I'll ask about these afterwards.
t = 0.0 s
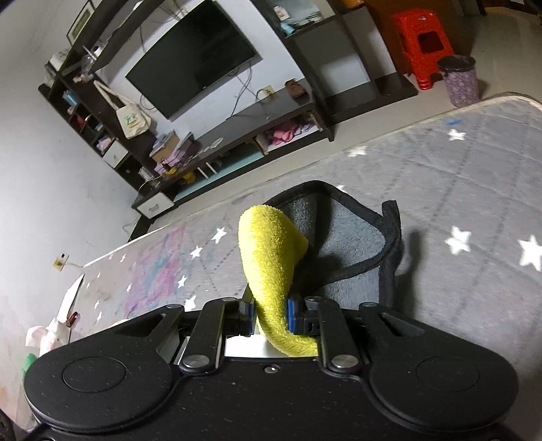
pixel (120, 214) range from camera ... 2053 millimeters
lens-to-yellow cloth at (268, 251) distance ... 118 millimeters
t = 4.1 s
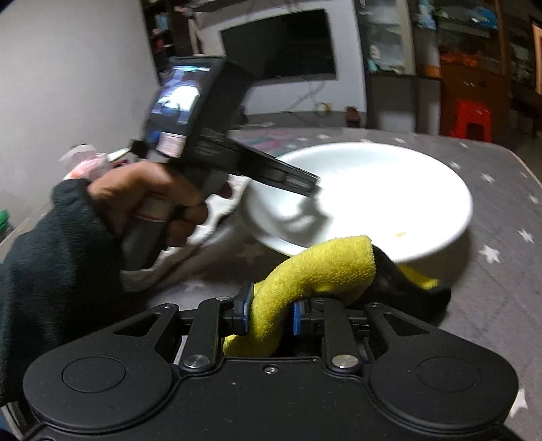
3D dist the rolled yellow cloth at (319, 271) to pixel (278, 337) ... 33 millimeters
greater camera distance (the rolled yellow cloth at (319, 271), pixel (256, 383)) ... the rolled yellow cloth at (319, 271)
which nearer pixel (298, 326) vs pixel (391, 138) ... pixel (298, 326)
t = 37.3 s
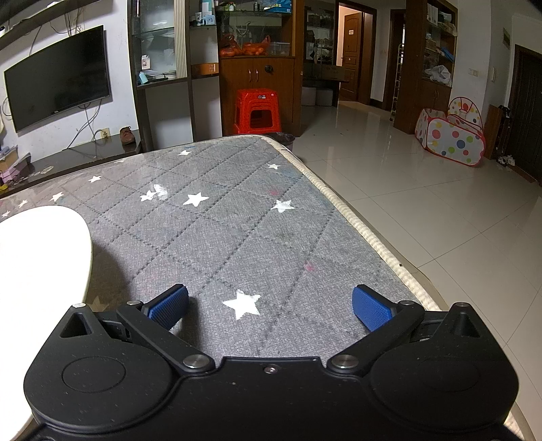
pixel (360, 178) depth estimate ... 1684 millimeters
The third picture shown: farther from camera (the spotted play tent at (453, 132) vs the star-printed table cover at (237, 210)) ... the spotted play tent
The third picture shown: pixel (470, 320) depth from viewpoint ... 66 millimeters
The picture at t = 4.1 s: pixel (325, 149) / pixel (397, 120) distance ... 1873 millimeters
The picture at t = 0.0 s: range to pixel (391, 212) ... 166 millimeters
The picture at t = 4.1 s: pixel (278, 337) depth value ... 99 millimeters
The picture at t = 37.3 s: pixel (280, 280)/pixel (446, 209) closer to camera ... pixel (280, 280)
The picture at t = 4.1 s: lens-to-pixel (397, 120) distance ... 1734 millimeters
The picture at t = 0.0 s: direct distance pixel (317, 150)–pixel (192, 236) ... 1277 millimeters
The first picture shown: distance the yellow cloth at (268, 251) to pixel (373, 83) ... 1651 millimeters
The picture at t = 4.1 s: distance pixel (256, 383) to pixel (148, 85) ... 2632 millimeters
